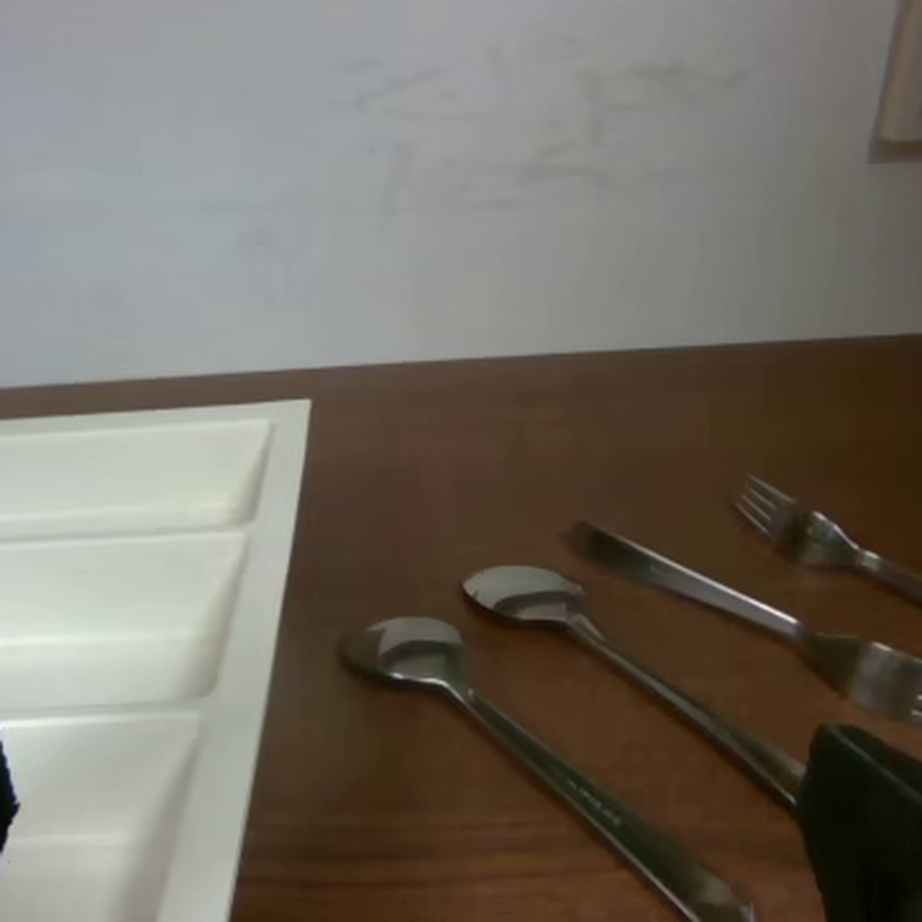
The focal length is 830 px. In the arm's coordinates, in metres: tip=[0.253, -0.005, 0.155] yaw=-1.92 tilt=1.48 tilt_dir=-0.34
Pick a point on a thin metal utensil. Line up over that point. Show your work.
Thin metal utensil: at (910, 690)
Where the gripper would land: below the image
Gap right in the image ≈ 0.187 m
Gap up in the image ≈ 0.167 m
Image right, in the arm's axes = (cos(yaw), sin(yaw)) = (cos(-1.92), sin(-1.92)) = (-0.342, -0.940)
Image up, in the arm's axes = (-sin(yaw), cos(yaw)) = (0.940, -0.342)
Move = gap right × image right + gap up × image up = 0.187 × (-0.342, -0.940) + 0.167 × (0.940, -0.342) = (0.093, -0.233) m
New position = tip + move = (0.253, -0.005) + (0.093, -0.233) = (0.346, -0.238) m
Length of the move = √(0.093² + (-0.233)²) = 0.251 m
Lined up already (within 0.02 m)? 0.251 ≥ 0.02, so no
